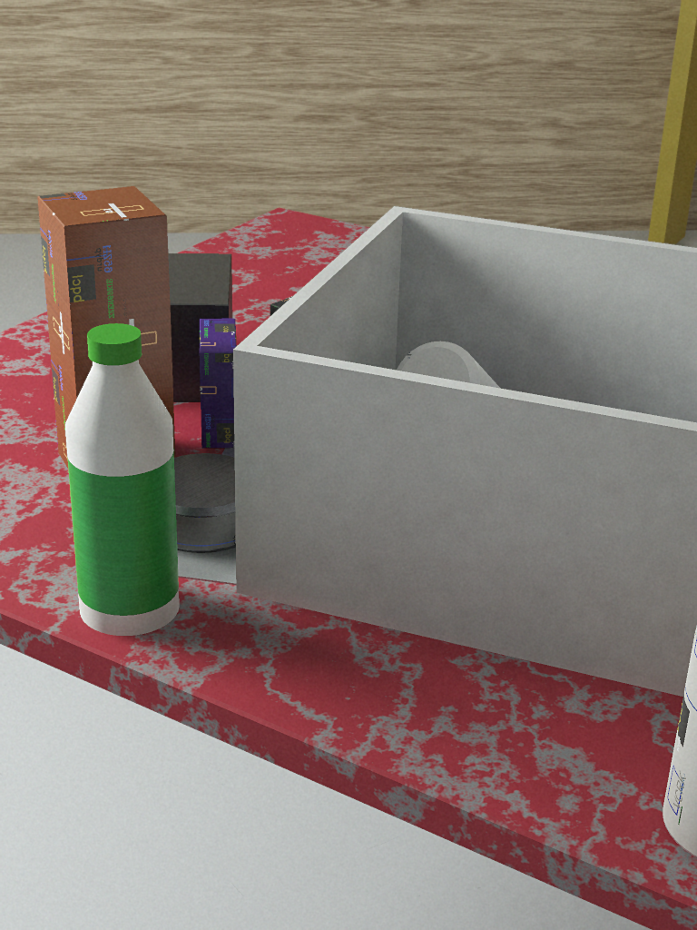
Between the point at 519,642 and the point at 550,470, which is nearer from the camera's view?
the point at 550,470

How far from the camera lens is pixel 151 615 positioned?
0.827 meters

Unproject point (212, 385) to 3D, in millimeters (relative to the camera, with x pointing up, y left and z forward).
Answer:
(60, 102, 1018)

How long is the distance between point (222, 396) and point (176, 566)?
22.0cm

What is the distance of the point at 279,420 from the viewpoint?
803mm

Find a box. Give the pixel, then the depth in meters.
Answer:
[217,381], 1.017 meters

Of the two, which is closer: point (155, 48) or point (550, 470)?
point (550, 470)

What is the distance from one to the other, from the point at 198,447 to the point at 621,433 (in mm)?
412

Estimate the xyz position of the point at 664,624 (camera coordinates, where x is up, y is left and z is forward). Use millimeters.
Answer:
(-91, -180, 774)

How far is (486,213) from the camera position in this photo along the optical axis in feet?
12.101

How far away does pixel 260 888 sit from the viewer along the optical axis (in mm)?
1582

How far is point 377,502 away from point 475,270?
294 mm

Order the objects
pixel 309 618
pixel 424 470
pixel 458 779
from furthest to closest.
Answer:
pixel 309 618 → pixel 424 470 → pixel 458 779

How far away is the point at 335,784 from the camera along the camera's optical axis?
749 millimetres

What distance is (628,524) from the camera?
2.472ft

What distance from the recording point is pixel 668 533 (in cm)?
74.8

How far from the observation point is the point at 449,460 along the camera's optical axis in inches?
30.52

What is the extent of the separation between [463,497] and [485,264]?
0.299m
